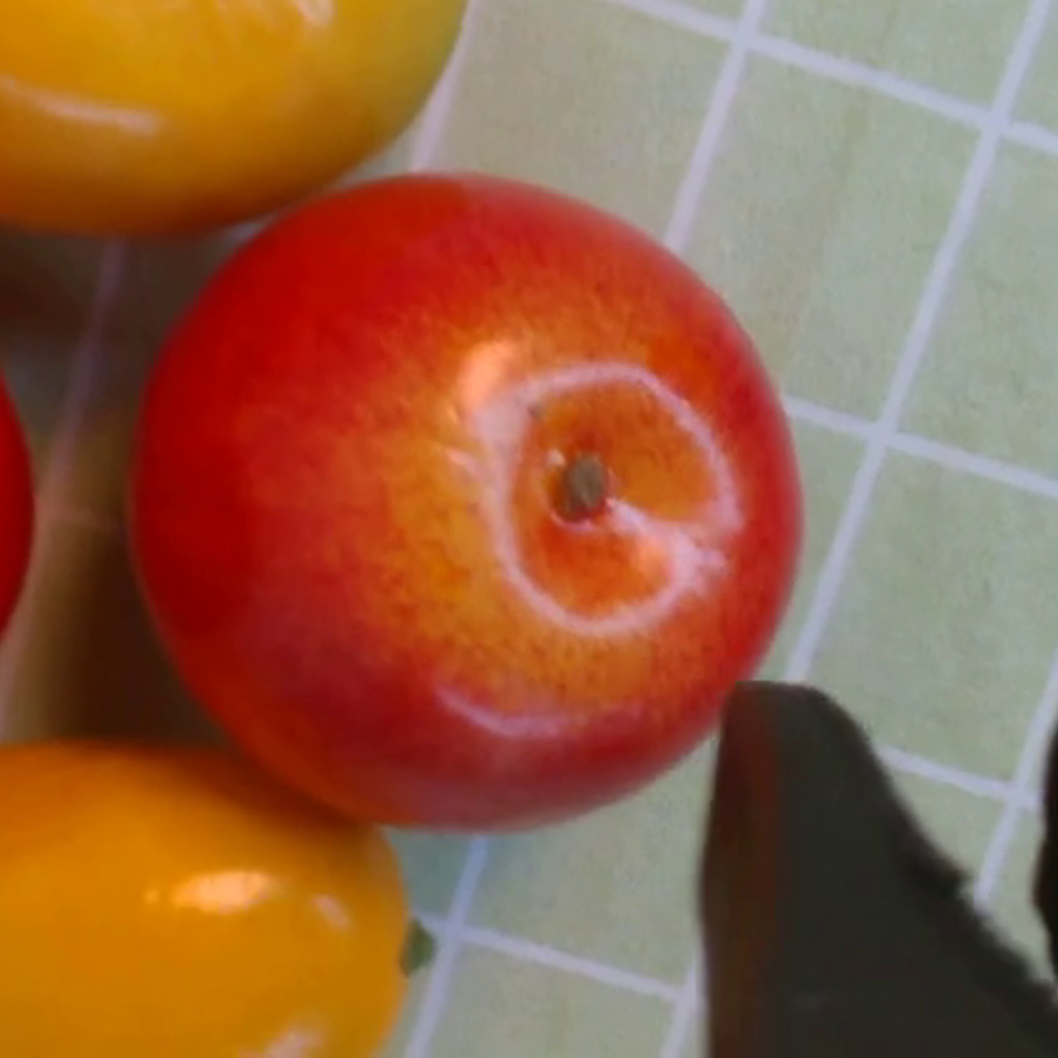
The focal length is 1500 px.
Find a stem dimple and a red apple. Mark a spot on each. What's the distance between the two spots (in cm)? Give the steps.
Stem dimple: pixel (584, 480), depth ≈ 16.3 cm
Red apple: pixel (468, 500), depth ≈ 16.0 cm
Offset in the image plane ≈ 1.3 cm
Depth offset = 16.3 - 16.0 = 0.3 cm
Straight-line distance = √(offset in the image plane² + depth offset²) = √(1.3² + 0.3²) = 1.3 cm
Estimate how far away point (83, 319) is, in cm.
22.4
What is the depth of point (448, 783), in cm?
16.9
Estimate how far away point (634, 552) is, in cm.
16.5
